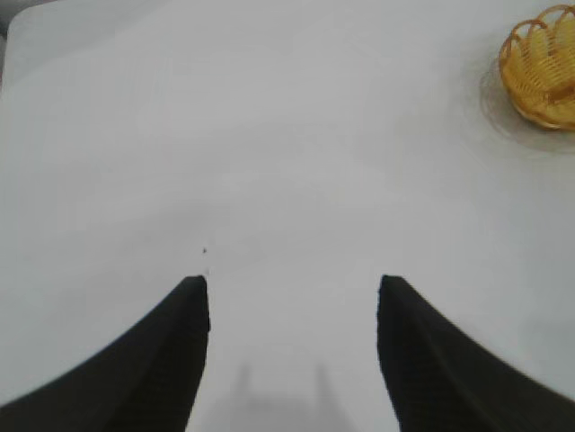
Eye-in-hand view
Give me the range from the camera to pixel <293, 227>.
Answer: Around 37.2 cm
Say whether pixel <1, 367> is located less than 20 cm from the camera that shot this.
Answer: No
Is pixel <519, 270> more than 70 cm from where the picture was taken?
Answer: No
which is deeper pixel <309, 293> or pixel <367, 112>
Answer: Pixel <367, 112>
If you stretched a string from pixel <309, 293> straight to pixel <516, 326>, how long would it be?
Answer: Around 14.7 cm
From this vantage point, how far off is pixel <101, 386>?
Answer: Around 7.2 cm
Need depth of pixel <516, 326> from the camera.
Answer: Around 32.8 cm
